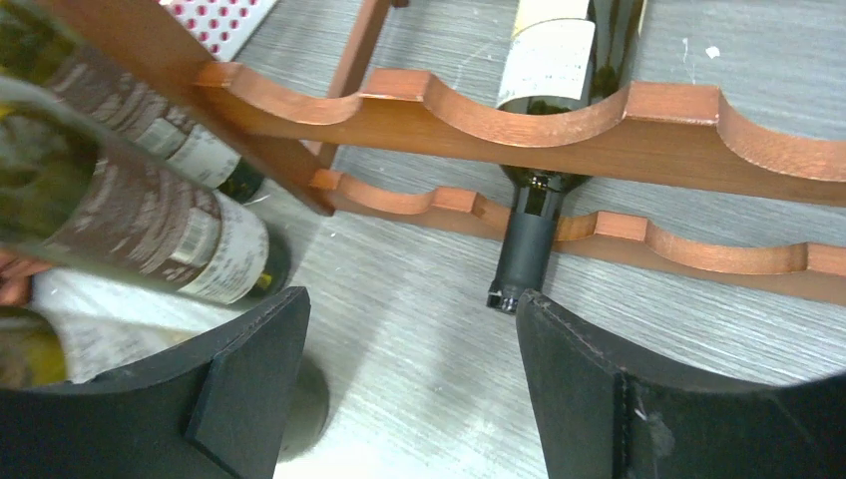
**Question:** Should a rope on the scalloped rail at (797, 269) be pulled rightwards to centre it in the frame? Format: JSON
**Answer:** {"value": "no"}

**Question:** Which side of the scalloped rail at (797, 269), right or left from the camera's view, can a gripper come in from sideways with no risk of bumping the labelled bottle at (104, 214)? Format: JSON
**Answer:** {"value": "right"}

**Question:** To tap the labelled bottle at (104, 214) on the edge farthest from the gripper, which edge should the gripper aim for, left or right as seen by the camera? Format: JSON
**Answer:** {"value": "left"}

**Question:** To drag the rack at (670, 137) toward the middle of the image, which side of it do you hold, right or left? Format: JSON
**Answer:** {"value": "left"}

